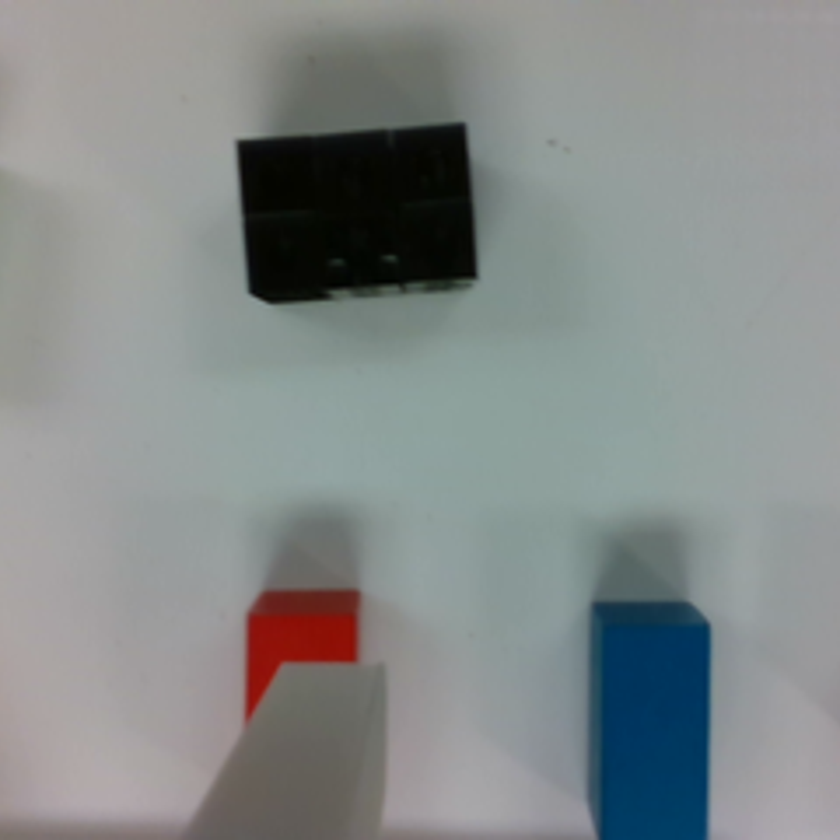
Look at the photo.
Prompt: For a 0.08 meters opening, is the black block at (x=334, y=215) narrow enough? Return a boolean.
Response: true

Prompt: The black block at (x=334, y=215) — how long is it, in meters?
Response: 0.055 meters

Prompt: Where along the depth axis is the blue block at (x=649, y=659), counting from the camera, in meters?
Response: 0.265 meters

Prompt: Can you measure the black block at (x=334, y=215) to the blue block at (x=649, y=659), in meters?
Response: 0.133 meters

